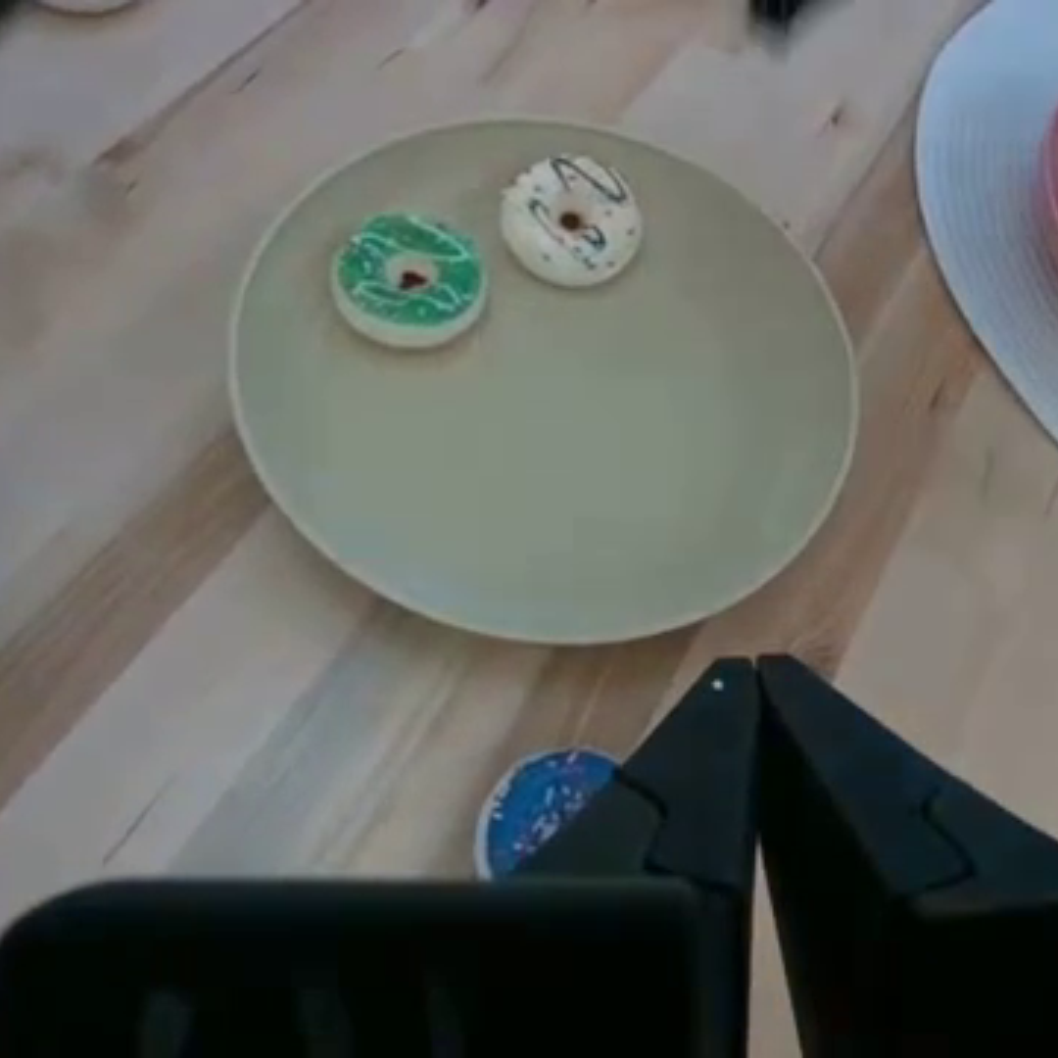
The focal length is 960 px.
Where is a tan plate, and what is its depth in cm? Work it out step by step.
Location: (565, 474)
Edge pixels: (234, 330), (854, 434)
Size in the image = √((854 - 234)² + (434 - 330)²) = 629 px
Real size ≈ 19.5 cm
Distance = focal length · real size / size in the image = 960 · 19.5 / 629 = 29.8 cm
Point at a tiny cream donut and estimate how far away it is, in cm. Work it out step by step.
Location: (571, 216)
Edge pixels: (523, 172), (621, 270)
Size in the image = √((621 - 523)² + (270 - 172)²) = 139 px
Real size ≈ 4.8 cm
Distance = focal length · real size / size in the image = 960 · 4.8 / 139 = 33.2 cm
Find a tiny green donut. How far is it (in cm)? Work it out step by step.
Location: (409, 268)
Edge pixels: (333, 282), (486, 282)
Size in the image = 486 - 333 = 153 px
Real size ≈ 4.8 cm
Distance = focal length · real size / size in the image = 960 · 4.8 / 153 = 30.1 cm
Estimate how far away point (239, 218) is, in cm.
32.7
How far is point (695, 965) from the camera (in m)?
0.036
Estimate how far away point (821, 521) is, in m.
0.293
